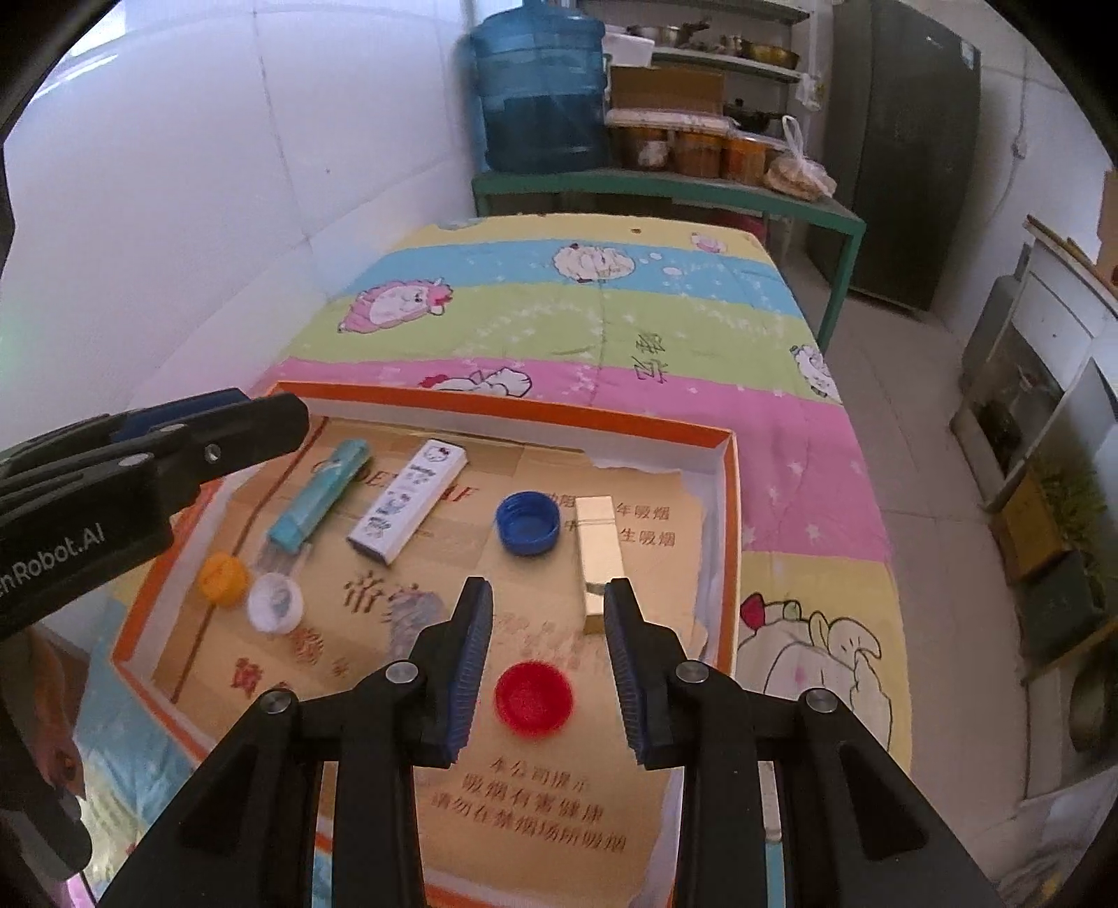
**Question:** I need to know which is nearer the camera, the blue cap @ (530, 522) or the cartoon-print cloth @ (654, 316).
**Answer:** blue cap

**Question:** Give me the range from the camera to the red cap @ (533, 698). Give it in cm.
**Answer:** 15.2

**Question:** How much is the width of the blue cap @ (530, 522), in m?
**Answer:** 0.030

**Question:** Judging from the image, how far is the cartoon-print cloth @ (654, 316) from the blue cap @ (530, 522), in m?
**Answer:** 0.225

